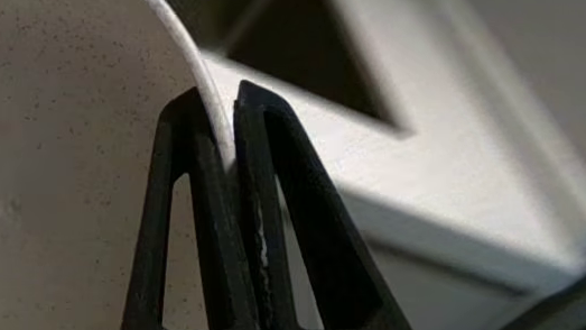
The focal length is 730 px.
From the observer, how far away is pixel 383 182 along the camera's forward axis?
647 millimetres

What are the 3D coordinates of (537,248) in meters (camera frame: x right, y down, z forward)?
(0.220, 0.077, 0.723)

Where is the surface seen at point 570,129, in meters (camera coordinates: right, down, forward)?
(0.267, -0.035, 0.771)

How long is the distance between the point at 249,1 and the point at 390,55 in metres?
0.28

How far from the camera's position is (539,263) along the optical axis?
0.72m

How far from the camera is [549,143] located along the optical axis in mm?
783

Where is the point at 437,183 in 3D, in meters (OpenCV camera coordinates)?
(0.128, 0.017, 0.703)

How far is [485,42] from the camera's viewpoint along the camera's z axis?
0.91 metres

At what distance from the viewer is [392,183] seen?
65.2cm

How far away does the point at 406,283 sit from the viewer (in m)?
0.75

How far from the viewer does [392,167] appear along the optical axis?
67.2cm

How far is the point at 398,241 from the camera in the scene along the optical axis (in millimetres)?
682

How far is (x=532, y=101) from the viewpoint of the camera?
82.3 cm
